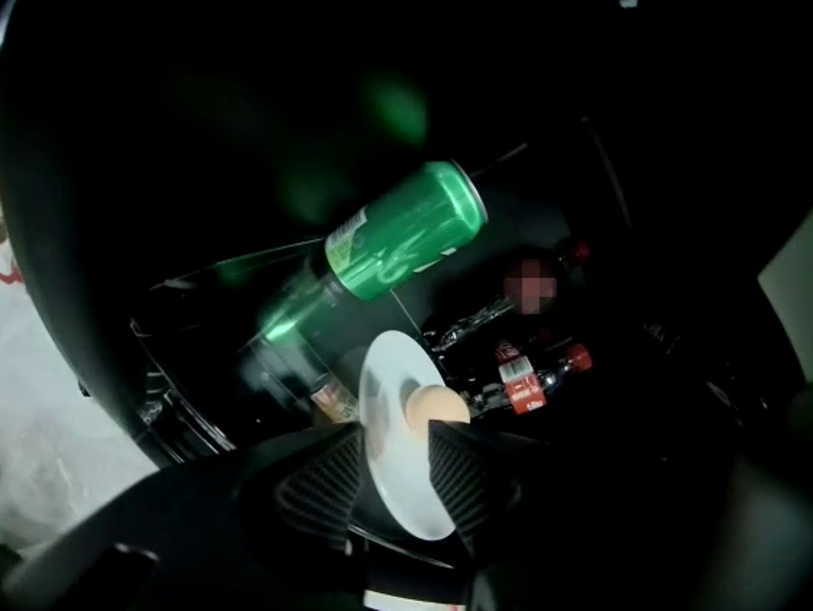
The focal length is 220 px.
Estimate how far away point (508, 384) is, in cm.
19.5
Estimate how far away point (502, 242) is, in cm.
25.6
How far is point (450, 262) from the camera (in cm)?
26.8
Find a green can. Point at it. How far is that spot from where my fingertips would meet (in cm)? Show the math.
Where the fingertips would meet: at (415, 419), depth ≈ 11.0 cm
Green can: at (428, 215), depth ≈ 12.7 cm
Forward = object depth − fingertip depth = 12.7 − 11.0 = 1.7 cm
Right of the fingertips ≈ 0.9 cm
Down from the fingertips ≈ -11.7 cm
Distance = √(forward² + right² + down²) = √(1.7² + 0.9² + (-11.7)²) = 11.9 cm
